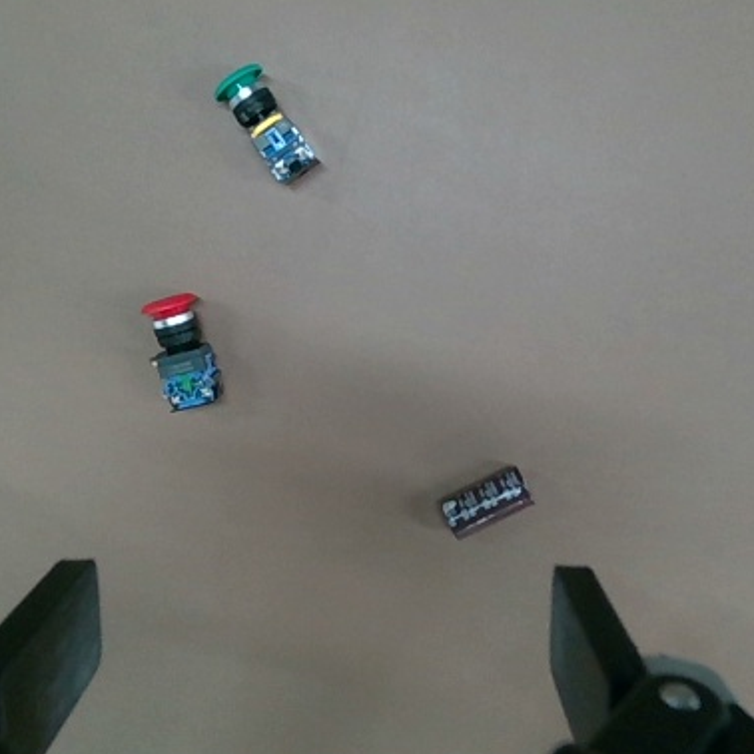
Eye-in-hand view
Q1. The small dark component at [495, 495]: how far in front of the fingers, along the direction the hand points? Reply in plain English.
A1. It's 367mm.

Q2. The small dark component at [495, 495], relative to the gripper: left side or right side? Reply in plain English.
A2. From what I can see, right.

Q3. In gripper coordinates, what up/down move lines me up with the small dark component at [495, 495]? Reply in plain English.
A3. Shift 118mm down.

